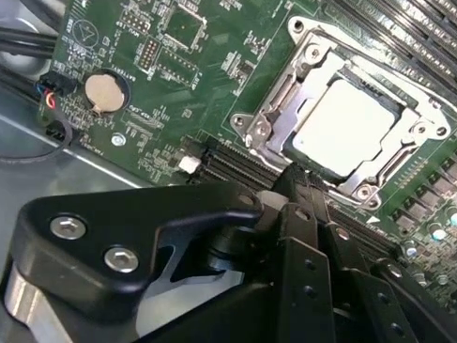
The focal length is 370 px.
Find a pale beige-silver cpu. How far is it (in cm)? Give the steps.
Pixel: (355, 119)
Endpoints: (321, 164), (368, 95)
Span in pixels = sqrt((368 - 321)^2 + (164 - 95)^2) = 83 px
Real span: about 4.3 cm
Depth = focal length * real span / span in pixels = 370 * 4.3 / 83 = 19.2 cm
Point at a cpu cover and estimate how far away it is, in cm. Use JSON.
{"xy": [298, 74], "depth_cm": 18.3}
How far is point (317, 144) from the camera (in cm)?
19.8
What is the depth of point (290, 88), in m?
0.184
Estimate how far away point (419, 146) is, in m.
0.204
